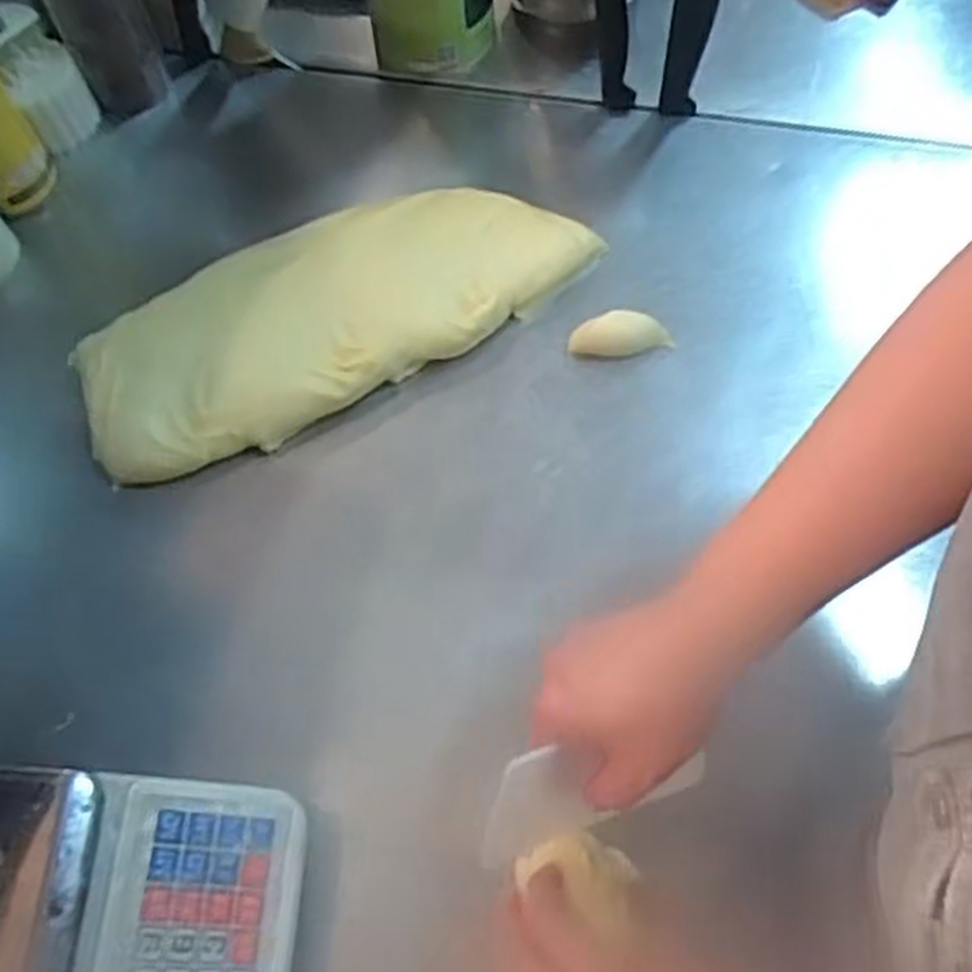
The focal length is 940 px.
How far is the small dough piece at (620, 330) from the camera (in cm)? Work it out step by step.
Edges: (567, 350), (664, 326)
True size ≈ 7.1 cm
Size in pixels = √((664 - 567)² + (350 - 326)²) = 100 px
Distance = focal length · true size / size in pixels = 940 · 7.1 / 100 = 66.7 cm
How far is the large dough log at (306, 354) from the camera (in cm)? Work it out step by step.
Edges: (95, 460), (570, 219)
True size ≈ 37.7 cm
Size in pixels = √((570 - 95)² + (460 - 219)²) = 533 px
Distance = focal length · true size / size in pixels = 940 · 37.7 / 533 = 66.5 cm
